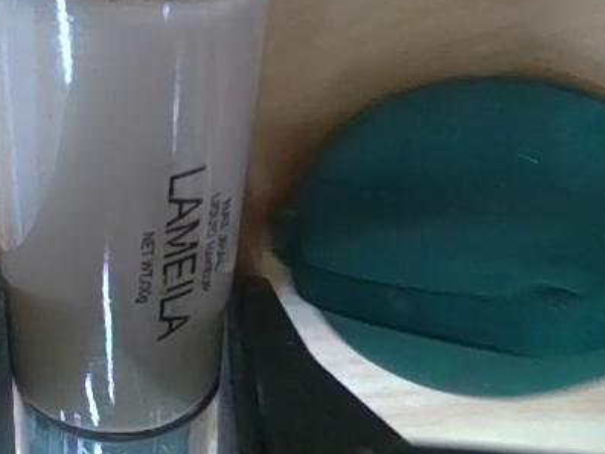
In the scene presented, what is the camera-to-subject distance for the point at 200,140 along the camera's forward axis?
0.107 metres

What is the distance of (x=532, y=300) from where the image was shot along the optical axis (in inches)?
5.25

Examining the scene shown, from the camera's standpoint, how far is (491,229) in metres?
0.129

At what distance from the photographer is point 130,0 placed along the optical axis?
0.093 metres

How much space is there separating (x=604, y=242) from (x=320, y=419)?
0.053 metres

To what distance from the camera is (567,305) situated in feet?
0.435

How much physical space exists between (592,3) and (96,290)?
65 mm

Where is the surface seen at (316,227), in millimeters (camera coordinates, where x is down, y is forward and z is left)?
(0, 132, -1)

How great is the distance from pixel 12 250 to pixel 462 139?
0.057 meters

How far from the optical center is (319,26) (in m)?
0.122

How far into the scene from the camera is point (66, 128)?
0.102 metres

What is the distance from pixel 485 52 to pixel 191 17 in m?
0.040

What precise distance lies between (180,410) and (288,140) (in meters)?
0.039

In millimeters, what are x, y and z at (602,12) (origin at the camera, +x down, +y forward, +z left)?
(-24, 115, -33)

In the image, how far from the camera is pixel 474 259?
13.2 centimetres

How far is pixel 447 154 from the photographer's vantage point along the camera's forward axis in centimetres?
12.6

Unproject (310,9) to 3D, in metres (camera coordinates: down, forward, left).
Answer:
(-0.027, 0.121, -0.001)
